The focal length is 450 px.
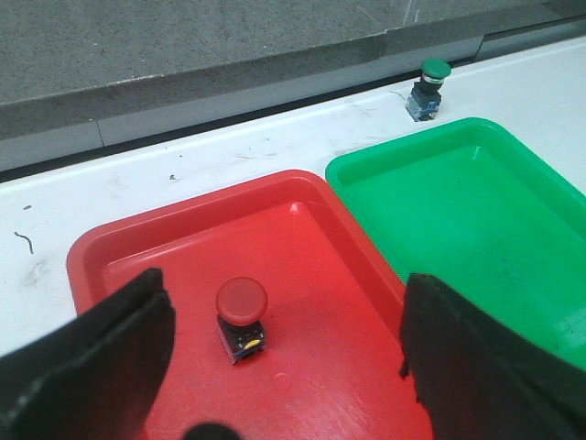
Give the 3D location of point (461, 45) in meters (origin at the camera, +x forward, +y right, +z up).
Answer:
(0.705, 0.262, 0.240)

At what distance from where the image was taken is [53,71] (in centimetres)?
46.0

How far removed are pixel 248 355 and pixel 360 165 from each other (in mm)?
252

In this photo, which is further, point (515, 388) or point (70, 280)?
point (70, 280)

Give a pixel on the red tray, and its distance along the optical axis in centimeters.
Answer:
(138, 248), 43.3 centimeters

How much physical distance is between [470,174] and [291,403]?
1.150ft

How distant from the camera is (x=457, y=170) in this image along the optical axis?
55.7 cm

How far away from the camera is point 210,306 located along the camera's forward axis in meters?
0.404

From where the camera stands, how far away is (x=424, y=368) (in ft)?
0.328

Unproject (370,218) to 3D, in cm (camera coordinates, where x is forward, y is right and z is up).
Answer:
(49.1, 8.4, -2.1)

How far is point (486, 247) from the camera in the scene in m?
0.478

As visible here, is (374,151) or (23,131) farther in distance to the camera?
(374,151)

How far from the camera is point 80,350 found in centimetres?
7.2

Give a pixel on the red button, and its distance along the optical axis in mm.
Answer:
[240, 319], 319 mm

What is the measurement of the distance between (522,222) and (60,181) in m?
0.511

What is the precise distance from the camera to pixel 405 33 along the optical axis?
1.975ft

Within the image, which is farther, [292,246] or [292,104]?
[292,104]

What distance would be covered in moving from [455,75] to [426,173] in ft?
0.809

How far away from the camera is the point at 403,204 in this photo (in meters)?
0.510
